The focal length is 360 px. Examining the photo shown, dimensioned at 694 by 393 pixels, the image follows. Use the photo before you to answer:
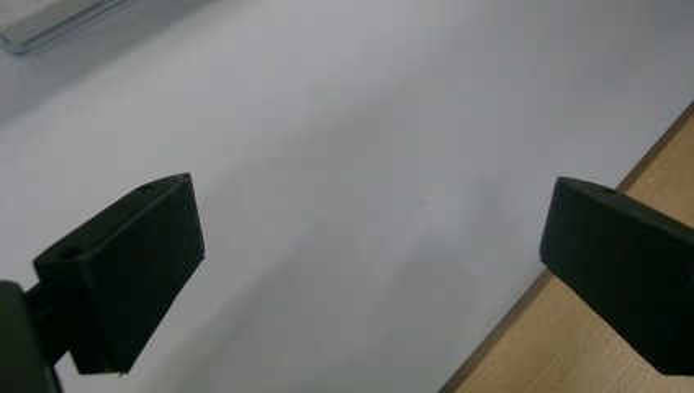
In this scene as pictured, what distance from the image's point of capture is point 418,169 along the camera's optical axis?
139 millimetres

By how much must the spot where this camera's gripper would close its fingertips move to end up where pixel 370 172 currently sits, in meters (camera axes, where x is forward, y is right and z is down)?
(0.029, -0.001, -0.011)

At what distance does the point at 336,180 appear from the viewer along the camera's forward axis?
140 millimetres

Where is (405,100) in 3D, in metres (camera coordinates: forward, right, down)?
(0.156, 0.025, -0.042)

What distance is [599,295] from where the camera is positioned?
69 millimetres

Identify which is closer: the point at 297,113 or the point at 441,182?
the point at 441,182

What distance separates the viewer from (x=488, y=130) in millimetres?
145

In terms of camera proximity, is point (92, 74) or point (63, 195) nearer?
point (63, 195)

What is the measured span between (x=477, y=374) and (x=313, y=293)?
0.059 meters

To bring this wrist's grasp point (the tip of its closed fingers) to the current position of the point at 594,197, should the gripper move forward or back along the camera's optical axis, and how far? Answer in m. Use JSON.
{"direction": "back", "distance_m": 0.044}

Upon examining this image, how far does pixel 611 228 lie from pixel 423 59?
0.404 feet

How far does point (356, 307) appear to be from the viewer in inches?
4.62

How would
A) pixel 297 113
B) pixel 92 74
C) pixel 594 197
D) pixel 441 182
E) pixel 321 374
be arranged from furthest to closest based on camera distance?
pixel 92 74, pixel 297 113, pixel 441 182, pixel 321 374, pixel 594 197

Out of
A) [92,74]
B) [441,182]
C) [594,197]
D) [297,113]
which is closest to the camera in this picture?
[594,197]

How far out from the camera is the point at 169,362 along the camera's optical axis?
0.373 ft

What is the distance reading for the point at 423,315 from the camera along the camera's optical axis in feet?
0.377

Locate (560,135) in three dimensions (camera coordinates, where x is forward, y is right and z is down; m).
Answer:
(0.142, 0.086, -0.025)

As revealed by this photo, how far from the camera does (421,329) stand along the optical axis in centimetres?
11.3

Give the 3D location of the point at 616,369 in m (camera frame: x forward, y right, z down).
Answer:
(0.112, 0.085, 0.055)

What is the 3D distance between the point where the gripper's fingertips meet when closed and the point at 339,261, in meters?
0.028

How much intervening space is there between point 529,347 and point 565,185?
0.068 m

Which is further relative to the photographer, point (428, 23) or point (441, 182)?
point (428, 23)

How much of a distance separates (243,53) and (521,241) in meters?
0.152

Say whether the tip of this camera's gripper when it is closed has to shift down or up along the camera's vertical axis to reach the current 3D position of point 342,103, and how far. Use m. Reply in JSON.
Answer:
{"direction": "up", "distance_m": 0.043}

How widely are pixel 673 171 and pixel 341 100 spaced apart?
0.460ft

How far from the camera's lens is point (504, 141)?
0.142 m

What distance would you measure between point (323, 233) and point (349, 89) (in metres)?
0.070
